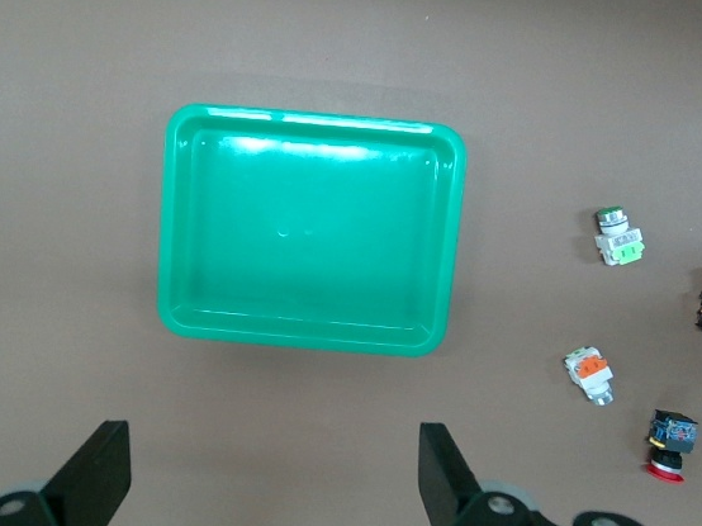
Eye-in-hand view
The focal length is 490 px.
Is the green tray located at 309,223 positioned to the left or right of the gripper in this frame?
right
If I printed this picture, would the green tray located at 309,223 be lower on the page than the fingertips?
no
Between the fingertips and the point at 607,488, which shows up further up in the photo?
the fingertips
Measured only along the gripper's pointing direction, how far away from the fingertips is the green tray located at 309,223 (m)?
approx. 0.418 meters
